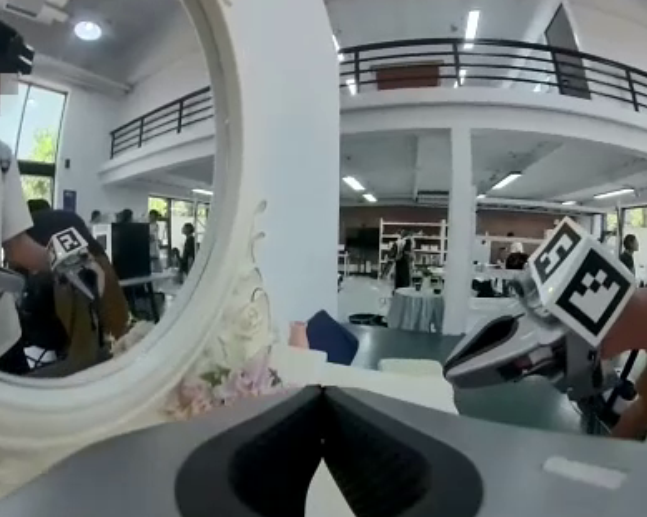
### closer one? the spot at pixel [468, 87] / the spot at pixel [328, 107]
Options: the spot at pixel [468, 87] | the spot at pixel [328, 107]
the spot at pixel [328, 107]

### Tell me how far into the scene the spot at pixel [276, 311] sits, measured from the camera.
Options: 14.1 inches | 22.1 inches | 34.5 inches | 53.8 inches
22.1 inches

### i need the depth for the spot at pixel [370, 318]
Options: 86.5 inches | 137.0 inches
137.0 inches

